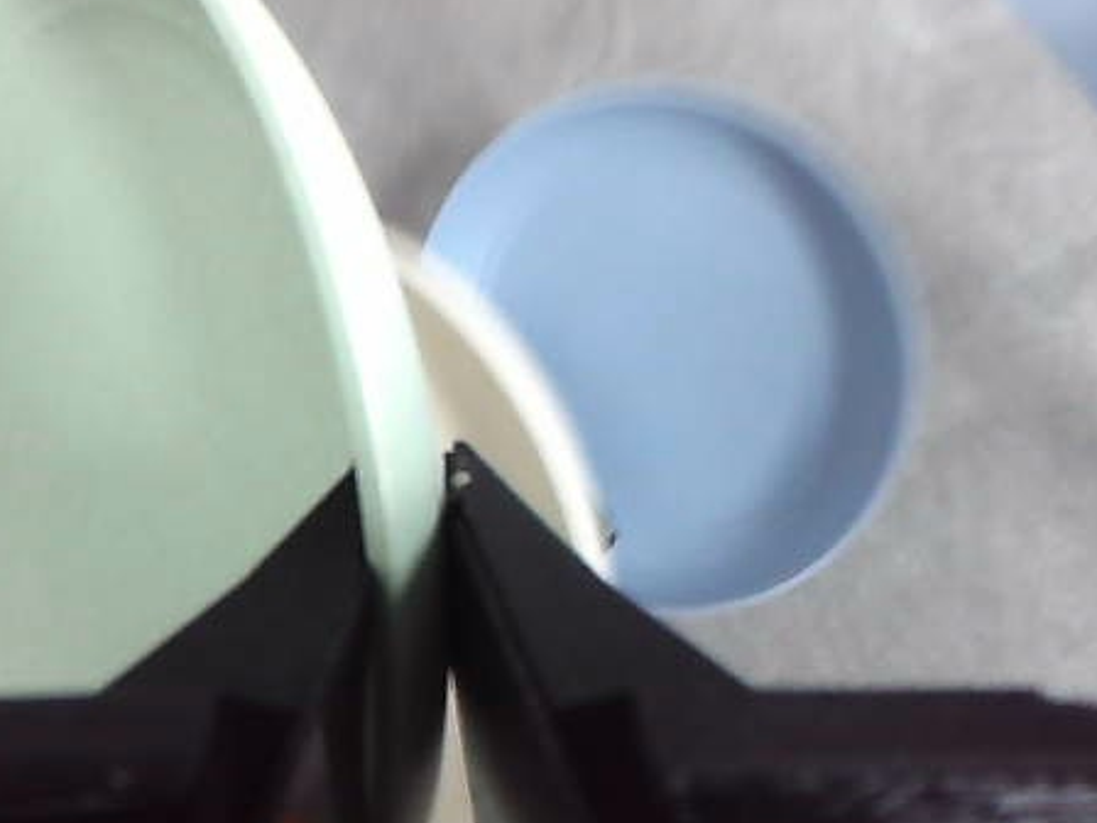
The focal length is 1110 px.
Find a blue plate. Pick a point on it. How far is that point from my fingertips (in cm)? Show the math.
Where the fingertips would meet: at (419, 481), depth ≈ 13.3 cm
Blue plate: at (699, 280), depth ≈ 42.6 cm
Ahead = object depth − fingertip depth = 42.6 − 13.3 = 29.3 cm
Right of the fingertips ≈ 10.7 cm
Down from the fingertips ≈ -1.8 cm
Straight-line distance = √(ahead² + right² + down²) = √(29.3² + 10.7² + (-1.8)²) = 31.2 cm
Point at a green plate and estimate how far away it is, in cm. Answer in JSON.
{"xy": [89, 334], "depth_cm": 18.0}
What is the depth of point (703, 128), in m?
0.412
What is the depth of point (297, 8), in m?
0.575
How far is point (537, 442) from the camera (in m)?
0.275
